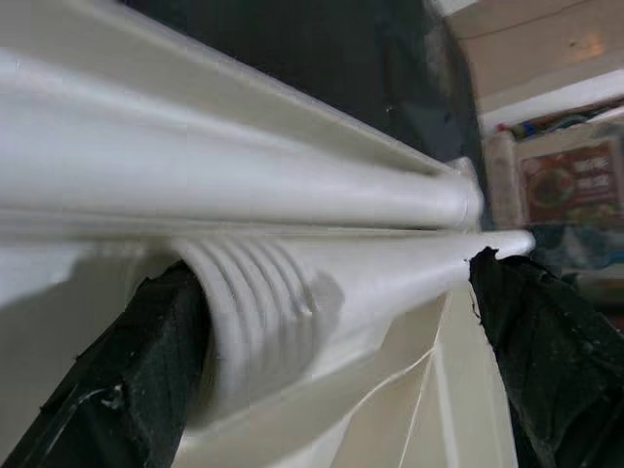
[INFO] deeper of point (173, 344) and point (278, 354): point (278, 354)
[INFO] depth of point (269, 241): 4.0 inches
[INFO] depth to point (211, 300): 3.2 inches
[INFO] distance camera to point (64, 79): 3.4 inches
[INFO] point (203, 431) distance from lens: 3.6 inches
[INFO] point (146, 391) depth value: 2.5 inches
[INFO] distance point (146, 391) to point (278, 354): 1.4 inches
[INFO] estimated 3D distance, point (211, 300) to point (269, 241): 1.0 inches
